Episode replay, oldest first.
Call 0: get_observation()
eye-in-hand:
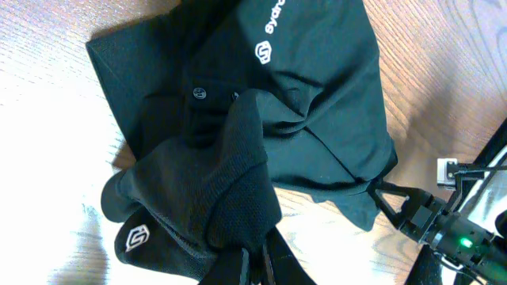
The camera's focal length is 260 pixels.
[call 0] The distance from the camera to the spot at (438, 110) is 476 mm.
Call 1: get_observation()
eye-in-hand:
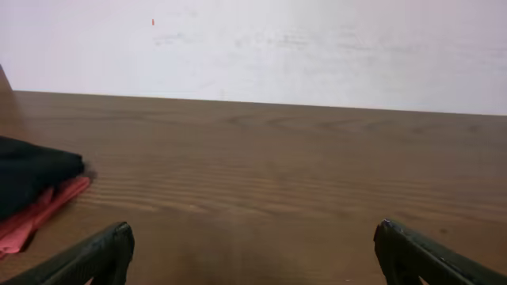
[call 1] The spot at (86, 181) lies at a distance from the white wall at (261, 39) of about 414 mm.
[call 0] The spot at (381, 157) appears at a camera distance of 407 mm.
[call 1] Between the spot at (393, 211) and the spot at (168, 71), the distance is 521 mm.
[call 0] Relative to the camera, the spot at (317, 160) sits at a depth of 362 mm.
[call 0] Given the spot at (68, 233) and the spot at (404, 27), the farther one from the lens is the spot at (404, 27).
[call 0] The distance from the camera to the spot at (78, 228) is 254 mm.
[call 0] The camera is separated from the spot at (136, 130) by 249 mm.
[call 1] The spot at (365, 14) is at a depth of 518 mm.
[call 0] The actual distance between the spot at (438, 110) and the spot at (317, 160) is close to 292 mm.
